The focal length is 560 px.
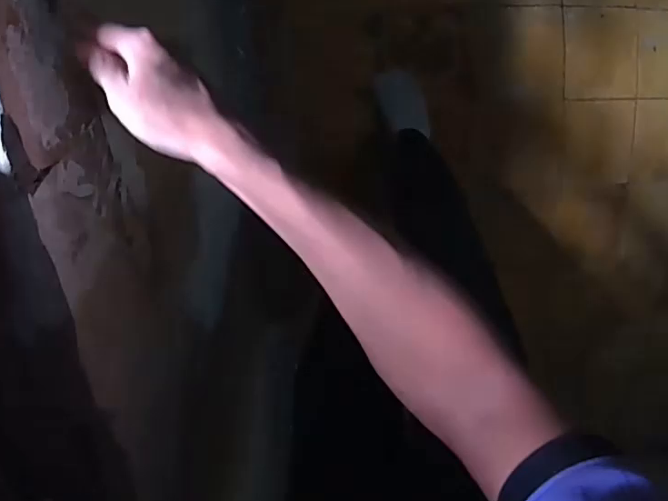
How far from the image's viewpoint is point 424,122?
3.723ft

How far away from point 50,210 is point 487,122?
988mm

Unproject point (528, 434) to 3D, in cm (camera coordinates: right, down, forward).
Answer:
(11.7, 10.3, 29.4)

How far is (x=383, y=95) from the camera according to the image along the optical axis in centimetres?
110.4

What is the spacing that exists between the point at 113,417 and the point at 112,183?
228 millimetres

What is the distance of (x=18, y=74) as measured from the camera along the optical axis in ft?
1.094

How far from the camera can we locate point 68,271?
16.28 inches

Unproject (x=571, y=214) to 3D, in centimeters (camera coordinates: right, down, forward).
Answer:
(60.0, -7.3, 129.8)

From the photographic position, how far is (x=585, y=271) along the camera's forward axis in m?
1.382

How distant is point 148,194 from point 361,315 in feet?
1.123

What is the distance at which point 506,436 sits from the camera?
11.95 inches

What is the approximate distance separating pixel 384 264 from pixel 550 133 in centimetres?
100.8

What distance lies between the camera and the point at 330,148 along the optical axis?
1.140m

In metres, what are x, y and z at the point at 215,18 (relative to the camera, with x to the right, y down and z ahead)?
(-0.222, -0.467, 1.042)

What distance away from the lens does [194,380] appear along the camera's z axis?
79.1 cm

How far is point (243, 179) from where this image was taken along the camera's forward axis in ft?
1.114
